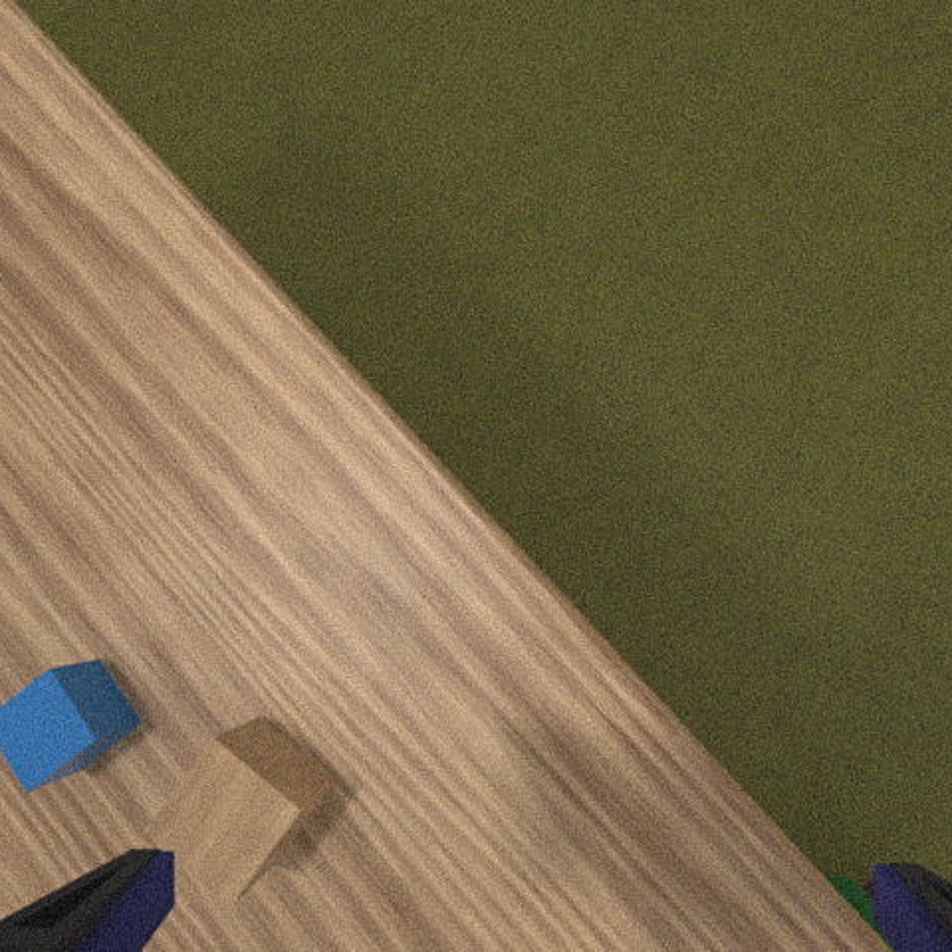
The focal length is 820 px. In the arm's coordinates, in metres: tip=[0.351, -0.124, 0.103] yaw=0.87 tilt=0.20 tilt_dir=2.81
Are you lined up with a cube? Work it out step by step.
Cube: at (238, 808)
Where the gripper would land: (555, 714)
Gap right in the image ≈ -0.081 m
Gap up in the image ≈ -0.021 m
Image right, in the arm's axes = (cos(yaw), sin(yaw)) = (cos(0.87), sin(0.87)) = (0.645, 0.764)
Image up, in the arm's axes = (-sin(yaw), cos(yaw)) = (-0.764, 0.645)
Move = gap right × image right + gap up × image up = -0.081 × (0.645, 0.764) + (-0.021) × (-0.764, 0.645) = (-0.036, -0.075) m
New position = tip + move = (0.351, -0.124) + (-0.036, -0.075) = (0.315, -0.199) m
Length of the move = √((-0.036)² + (-0.075)²) = 0.083 m
Lined up (within 0.02 m)? 0.083 ≥ 0.02, so no
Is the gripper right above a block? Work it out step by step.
Block: at (60, 722)
Where the gripper would land: (555, 714)
Gap right in the image ≈ -0.136 m
Gap up in the image ≈ -0.003 m
Image right, in the arm's axes = (cos(yaw), sin(yaw)) = (cos(0.87), sin(0.87)) = (0.645, 0.764)
Image up, in the arm's axes = (-sin(yaw), cos(yaw)) = (-0.764, 0.645)
Move = gap right × image right + gap up × image up = -0.136 × (0.645, 0.764) + (-0.003) × (-0.764, 0.645) = (-0.085, -0.106) m
New position = tip + move = (0.351, -0.124) + (-0.085, -0.106) = (0.266, -0.230) m
Length of the move = √((-0.085)² + (-0.106)²) = 0.136 m
Lined up (within 0.02 m)? 0.136 ≥ 0.02, so no
